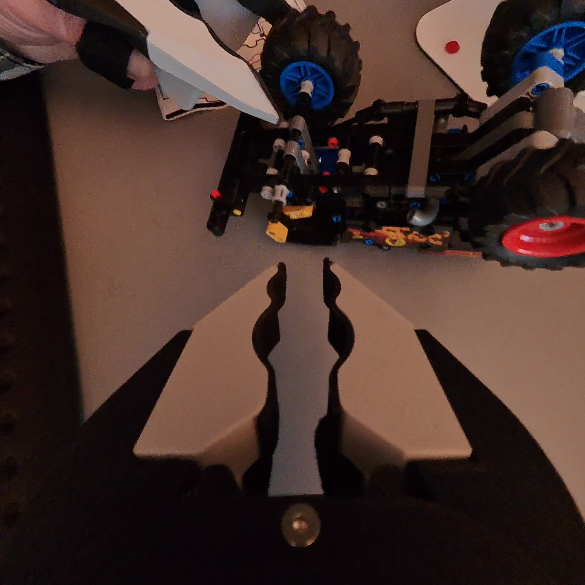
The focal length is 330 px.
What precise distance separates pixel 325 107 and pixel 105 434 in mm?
182

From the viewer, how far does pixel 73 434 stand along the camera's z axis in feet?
0.614

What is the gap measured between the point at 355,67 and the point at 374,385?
0.551ft

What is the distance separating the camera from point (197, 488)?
62 millimetres

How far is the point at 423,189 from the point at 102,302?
0.204 meters

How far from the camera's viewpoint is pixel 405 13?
0.280 metres

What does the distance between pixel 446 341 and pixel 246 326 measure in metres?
0.154

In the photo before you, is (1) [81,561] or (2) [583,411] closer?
(1) [81,561]

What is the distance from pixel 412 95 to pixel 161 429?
289 mm

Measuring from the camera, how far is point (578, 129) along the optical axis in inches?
4.73

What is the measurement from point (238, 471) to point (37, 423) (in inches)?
6.63

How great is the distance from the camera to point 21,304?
201 mm

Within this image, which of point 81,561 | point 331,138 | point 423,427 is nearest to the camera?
point 81,561

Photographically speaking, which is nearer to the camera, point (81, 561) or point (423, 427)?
point (81, 561)

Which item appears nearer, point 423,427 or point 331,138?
point 423,427

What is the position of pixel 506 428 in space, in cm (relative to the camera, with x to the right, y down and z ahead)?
(4.5, 2.8, 6.6)

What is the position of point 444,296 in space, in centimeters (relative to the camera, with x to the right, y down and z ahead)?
(9.9, 0.3, 20.9)

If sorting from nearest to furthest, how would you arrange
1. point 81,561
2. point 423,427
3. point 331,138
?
point 81,561
point 423,427
point 331,138

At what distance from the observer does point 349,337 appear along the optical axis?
93mm

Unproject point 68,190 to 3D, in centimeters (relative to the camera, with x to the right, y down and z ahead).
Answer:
(-16.1, -7.3, 24.5)

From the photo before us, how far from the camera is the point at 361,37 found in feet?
0.902

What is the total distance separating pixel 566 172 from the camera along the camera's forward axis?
0.317 feet

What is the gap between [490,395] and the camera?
7.3 centimetres
